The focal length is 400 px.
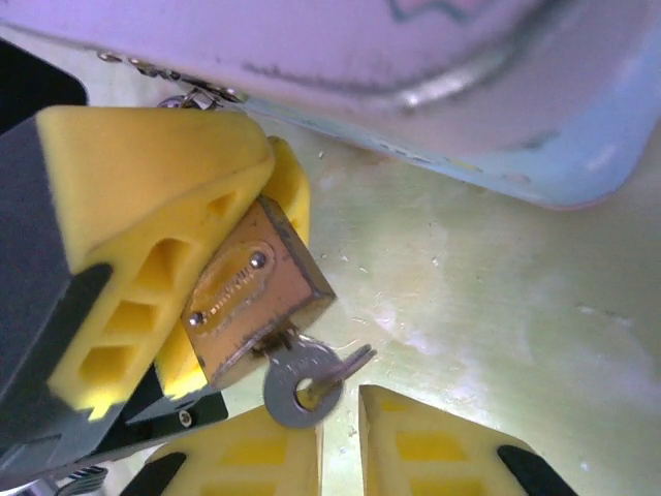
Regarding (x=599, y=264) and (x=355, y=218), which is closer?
(x=599, y=264)

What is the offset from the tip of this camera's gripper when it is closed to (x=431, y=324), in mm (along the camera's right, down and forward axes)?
(26, -15, 22)

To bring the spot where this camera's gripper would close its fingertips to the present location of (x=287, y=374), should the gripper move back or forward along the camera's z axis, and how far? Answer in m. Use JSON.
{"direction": "back", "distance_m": 0.020}

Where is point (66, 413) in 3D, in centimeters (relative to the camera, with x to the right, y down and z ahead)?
(-5.1, 3.1, 7.6)

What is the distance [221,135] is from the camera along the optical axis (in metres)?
0.076

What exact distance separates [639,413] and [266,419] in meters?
0.078

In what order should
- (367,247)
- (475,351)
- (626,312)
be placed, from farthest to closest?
(367,247), (475,351), (626,312)

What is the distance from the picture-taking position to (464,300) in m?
0.109

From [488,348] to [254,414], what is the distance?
6.2 centimetres

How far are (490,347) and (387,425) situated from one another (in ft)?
0.150

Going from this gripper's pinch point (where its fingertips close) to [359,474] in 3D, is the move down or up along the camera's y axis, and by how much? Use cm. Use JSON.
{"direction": "down", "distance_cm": 3.7}

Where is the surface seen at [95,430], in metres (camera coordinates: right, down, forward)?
(-0.051, 0.039, 0.085)

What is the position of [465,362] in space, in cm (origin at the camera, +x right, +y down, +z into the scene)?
(3.6, 3.1, 10.9)

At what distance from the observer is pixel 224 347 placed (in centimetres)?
7.4

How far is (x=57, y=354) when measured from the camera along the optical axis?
6.6cm

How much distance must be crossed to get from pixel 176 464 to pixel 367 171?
96mm

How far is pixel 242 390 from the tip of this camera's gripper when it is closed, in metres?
0.089

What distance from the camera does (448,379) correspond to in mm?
111

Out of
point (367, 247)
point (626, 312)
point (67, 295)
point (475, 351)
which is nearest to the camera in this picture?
point (67, 295)

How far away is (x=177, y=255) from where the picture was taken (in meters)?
0.075

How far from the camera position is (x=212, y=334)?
0.248 ft

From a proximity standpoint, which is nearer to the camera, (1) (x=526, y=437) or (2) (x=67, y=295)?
(2) (x=67, y=295)

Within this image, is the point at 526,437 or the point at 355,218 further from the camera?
the point at 355,218

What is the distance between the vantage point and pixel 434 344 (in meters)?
0.114

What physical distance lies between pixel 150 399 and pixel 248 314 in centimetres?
4.4

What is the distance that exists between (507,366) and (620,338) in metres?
0.026

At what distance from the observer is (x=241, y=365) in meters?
0.075
